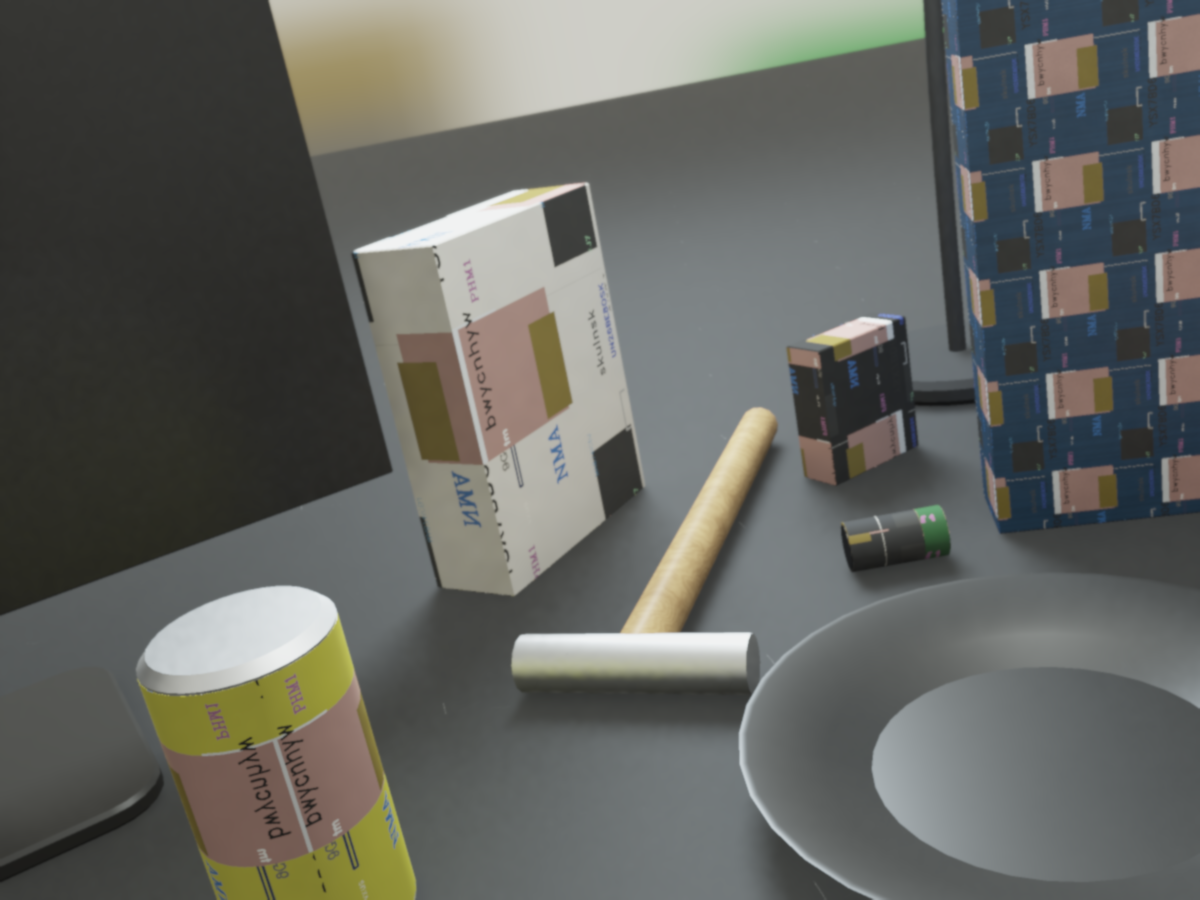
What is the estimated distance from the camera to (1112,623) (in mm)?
498

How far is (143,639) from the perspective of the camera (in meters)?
0.699

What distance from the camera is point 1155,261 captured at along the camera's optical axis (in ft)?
1.842

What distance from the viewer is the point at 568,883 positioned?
16.93 inches

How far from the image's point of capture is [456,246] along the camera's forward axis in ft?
2.001

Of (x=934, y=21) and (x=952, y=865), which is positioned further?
(x=934, y=21)

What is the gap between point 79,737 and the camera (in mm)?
580

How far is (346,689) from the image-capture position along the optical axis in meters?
0.396

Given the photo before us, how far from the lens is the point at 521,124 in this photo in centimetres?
429.6

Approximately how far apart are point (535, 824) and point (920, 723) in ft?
0.516

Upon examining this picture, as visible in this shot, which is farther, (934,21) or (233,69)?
(934,21)

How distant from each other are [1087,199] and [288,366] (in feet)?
1.289

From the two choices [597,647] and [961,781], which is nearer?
[961,781]

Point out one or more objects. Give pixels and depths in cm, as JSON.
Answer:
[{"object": "box", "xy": [853, 397], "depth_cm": 71.4}, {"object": "battery", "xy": [895, 538], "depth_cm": 59.7}]

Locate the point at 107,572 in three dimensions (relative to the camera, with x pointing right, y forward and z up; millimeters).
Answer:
(-236, 571, -59)

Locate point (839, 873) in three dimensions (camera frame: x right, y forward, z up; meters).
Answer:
(0.075, 0.376, -0.133)

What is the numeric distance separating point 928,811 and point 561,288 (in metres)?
0.373

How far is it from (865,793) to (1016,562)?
201 millimetres
